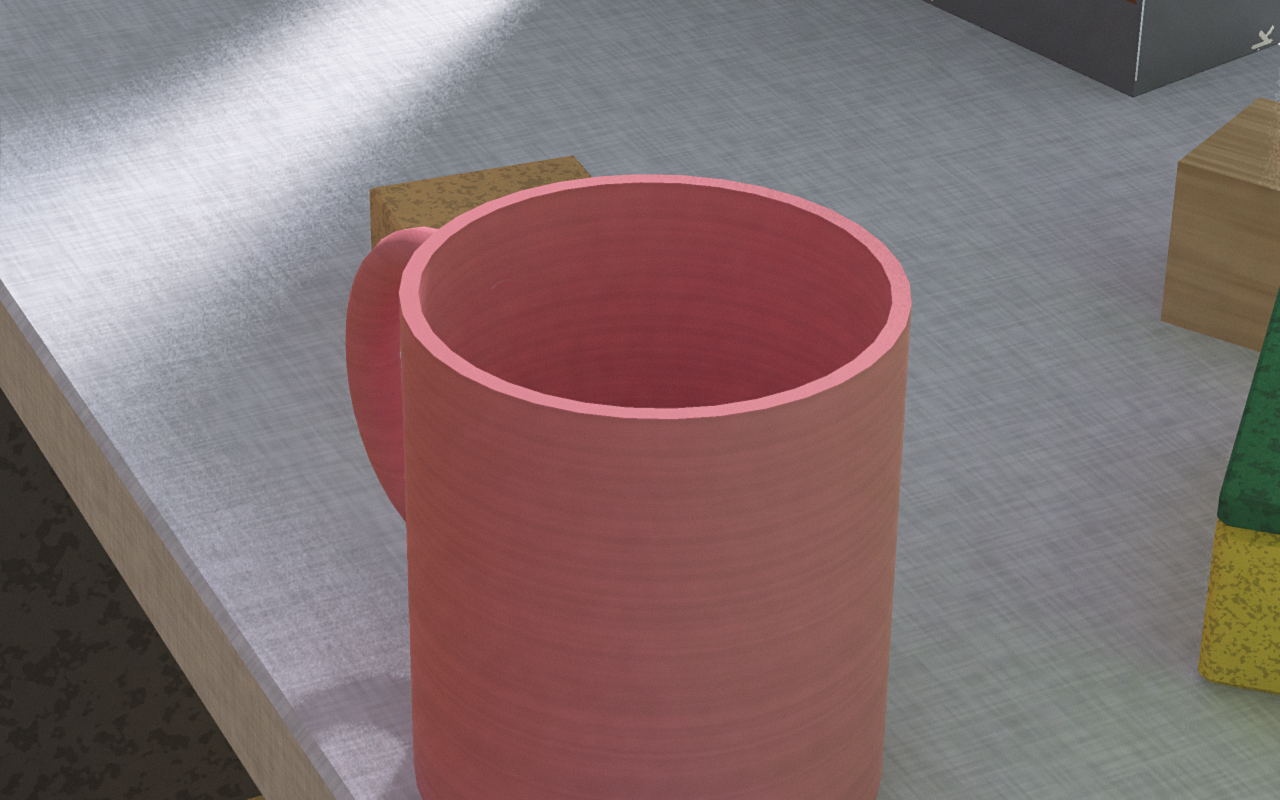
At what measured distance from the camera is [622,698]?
484mm

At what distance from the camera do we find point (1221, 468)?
2.042 feet

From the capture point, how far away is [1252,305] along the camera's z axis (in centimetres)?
65.9

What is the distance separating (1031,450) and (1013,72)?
0.598 feet

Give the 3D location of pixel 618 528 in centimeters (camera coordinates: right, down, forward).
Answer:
(-0.3, 1.9, 46.8)

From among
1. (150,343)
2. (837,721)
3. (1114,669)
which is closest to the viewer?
(837,721)

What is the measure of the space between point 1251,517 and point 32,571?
100.2 centimetres

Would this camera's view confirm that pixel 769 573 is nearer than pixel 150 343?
Yes

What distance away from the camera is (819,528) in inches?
18.84

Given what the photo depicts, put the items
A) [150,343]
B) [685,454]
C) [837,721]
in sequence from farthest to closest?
[150,343], [837,721], [685,454]

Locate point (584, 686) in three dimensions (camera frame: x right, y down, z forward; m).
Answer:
(-0.009, 0.044, 0.484)

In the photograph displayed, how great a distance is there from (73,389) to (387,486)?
0.111 meters

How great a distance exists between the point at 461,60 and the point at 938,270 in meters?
0.156

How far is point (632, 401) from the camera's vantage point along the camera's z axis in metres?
0.546

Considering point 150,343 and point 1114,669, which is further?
point 150,343

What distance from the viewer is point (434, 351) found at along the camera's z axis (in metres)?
0.474

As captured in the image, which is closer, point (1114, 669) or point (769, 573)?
point (769, 573)

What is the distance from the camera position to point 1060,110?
30.14 inches

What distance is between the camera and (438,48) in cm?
79.3

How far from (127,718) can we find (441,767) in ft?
3.405

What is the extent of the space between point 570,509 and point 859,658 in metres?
0.061

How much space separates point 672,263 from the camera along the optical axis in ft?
1.746

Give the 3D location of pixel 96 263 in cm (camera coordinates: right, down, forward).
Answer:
(-12.0, -3.0, 69.1)
